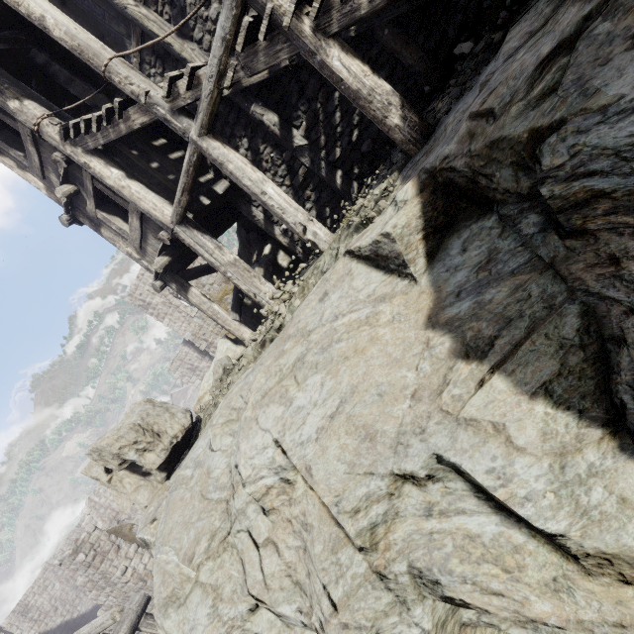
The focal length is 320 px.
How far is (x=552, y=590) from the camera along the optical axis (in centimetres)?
199

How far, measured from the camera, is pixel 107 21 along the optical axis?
6.90m

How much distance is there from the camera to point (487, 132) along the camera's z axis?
2707 mm

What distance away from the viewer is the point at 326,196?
7785mm

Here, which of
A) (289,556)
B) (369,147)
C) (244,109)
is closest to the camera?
(289,556)

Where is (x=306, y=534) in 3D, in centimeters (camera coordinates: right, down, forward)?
(-11, 236, 344)

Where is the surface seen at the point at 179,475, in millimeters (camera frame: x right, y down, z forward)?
(-2663, 3086, 6152)

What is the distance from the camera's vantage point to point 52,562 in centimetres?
2738

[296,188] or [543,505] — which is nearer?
[543,505]

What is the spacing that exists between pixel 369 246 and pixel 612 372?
2518 mm

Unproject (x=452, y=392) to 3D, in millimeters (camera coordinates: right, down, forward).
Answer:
(1116, 626, 2617)

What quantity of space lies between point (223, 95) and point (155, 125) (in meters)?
2.59

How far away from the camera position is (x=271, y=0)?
12.7 feet

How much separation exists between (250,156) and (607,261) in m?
7.59

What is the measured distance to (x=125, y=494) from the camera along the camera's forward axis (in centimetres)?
862

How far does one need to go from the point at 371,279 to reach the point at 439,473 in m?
2.25

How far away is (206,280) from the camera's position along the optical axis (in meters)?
20.9

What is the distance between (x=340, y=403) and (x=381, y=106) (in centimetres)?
383

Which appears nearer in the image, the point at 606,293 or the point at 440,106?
the point at 606,293

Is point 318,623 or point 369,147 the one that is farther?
point 369,147

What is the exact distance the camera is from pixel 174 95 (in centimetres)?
519

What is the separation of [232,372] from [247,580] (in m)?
4.54

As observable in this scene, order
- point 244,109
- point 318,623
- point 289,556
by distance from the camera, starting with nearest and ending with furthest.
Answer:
point 318,623 → point 289,556 → point 244,109
